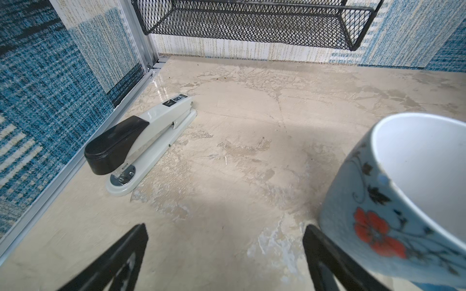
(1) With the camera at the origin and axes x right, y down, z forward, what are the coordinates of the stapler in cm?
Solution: (-10.7, 1.1, 17.5)
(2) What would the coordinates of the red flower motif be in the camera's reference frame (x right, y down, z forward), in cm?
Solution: (8.2, 4.5, 9.1)
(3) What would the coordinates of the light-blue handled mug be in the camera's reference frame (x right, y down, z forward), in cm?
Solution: (8.0, 3.4, 7.8)
